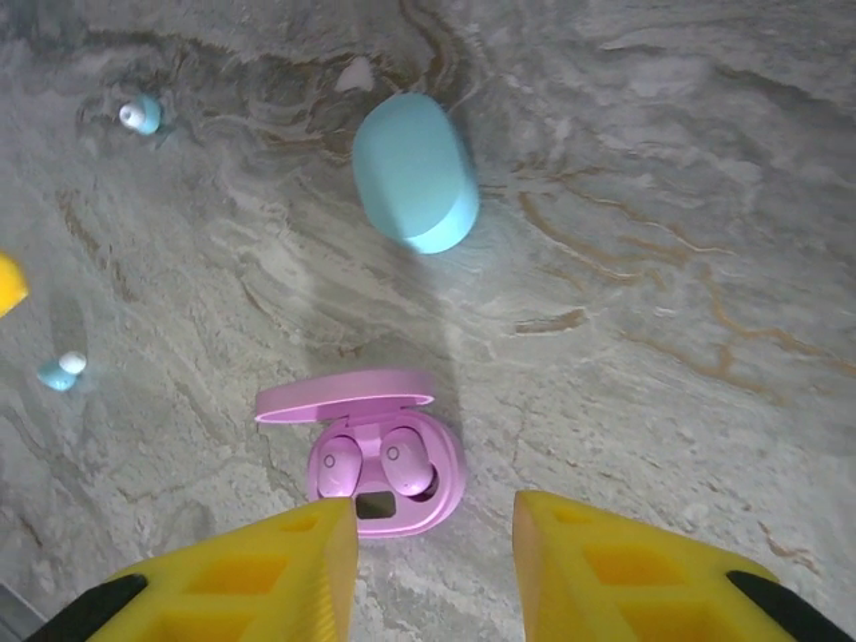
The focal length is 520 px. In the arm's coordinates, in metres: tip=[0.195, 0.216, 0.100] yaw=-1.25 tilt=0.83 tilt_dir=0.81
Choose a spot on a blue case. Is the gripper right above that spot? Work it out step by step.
Blue case: pixel (415, 171)
Spot straight below the gripper: (556, 492)
Gap right in the image ≈ -0.033 m
Gap up in the image ≈ 0.108 m
Image right, in the arm's axes = (cos(yaw), sin(yaw)) = (cos(-1.25), sin(-1.25)) = (0.315, -0.949)
Image up, in the arm's axes = (-sin(yaw), cos(yaw)) = (0.949, 0.315)
Move = gap right × image right + gap up × image up = -0.033 × (0.315, -0.949) + 0.108 × (0.949, 0.315) = (0.092, 0.065) m
Goal = tip + move = (0.195, 0.216) + (0.092, 0.065) = (0.287, 0.281) m
Length of the move = √(0.092² + 0.065²) = 0.113 m
Lined up (within 0.02 m)? 0.113 ≥ 0.02, so no
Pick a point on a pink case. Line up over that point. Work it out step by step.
Pink case: pixel (381, 462)
Spot straight below the gripper: (556, 492)
Gap right in the image ≈ -0.050 m
Gap up in the image ≈ 0.010 m
Image right, in the arm's axes = (cos(yaw), sin(yaw)) = (cos(-1.25), sin(-1.25)) = (0.315, -0.949)
Image up, in the arm's axes = (-sin(yaw), cos(yaw)) = (0.949, 0.315)
Move = gap right × image right + gap up × image up = -0.050 × (0.315, -0.949) + 0.010 × (0.949, 0.315) = (-0.006, 0.051) m
Goal = tip + move = (0.195, 0.216) + (-0.006, 0.051) = (0.189, 0.267) m
Length of the move = √((-0.006)² + 0.051²) = 0.051 m
Lined up before the move (within 0.02 m)? 0.051 ≥ 0.02, so no
